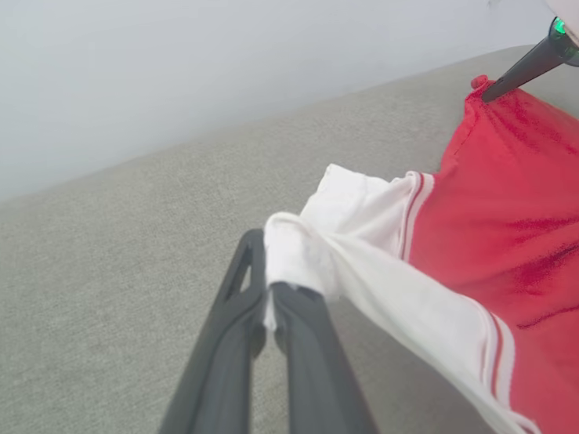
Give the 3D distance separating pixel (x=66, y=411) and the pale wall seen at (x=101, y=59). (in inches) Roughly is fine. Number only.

18

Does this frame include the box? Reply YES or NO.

NO

